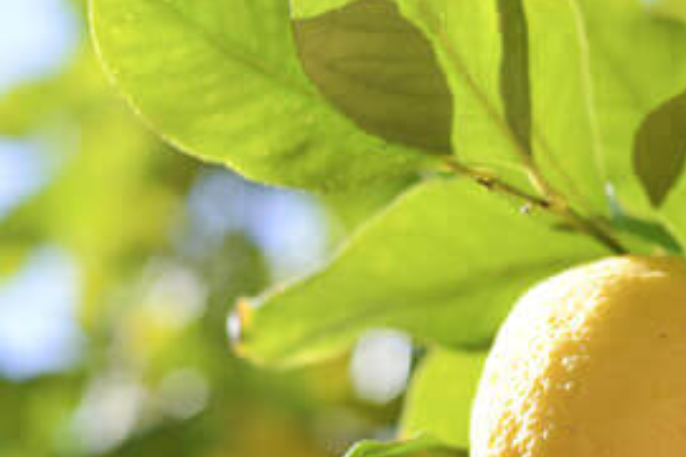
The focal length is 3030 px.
Query: Range to the dark shadowed leaf seen at (415, 275)?
Result: 623 millimetres
Query: Depth to the ripe lemon seen at (638, 445), please.
Result: 545 millimetres
Query: How far are the ripe lemon seen at (638, 445) and the dark shadowed leaf seen at (415, 275) from each other?
Result: 97 millimetres
